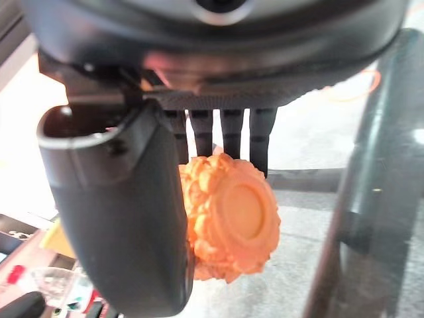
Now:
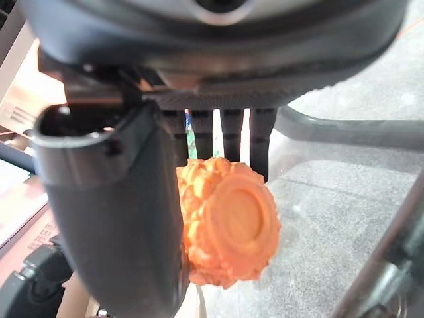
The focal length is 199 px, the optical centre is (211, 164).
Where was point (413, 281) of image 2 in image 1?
out of view
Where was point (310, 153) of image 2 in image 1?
hidden
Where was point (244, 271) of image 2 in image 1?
moved
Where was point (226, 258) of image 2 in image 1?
moved
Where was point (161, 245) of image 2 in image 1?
on the gripper
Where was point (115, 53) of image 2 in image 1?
on the gripper
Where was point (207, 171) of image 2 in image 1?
moved
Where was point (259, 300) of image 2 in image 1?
out of view
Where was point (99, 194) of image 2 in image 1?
on the gripper
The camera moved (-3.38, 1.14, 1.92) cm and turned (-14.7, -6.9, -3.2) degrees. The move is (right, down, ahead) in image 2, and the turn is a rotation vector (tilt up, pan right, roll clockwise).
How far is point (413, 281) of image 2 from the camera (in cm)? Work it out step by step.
In image 1: out of view, so can't triangulate
Depth by eye ≈ 11.4 cm
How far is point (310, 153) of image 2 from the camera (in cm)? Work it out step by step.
In image 1: hidden, so can't triangulate
Depth by eye ≈ 60.3 cm
